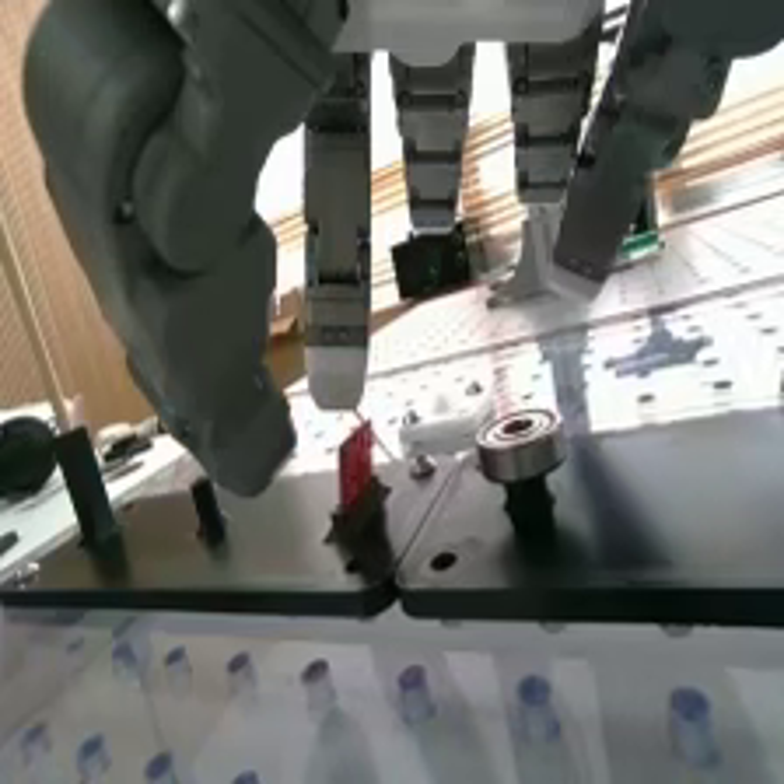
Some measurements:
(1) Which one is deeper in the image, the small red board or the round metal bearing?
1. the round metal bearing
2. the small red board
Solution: 2.
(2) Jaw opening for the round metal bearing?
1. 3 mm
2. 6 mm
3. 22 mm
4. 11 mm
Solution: 3.
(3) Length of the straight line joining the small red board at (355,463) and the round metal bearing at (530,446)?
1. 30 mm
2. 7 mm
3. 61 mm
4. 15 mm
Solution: 3.
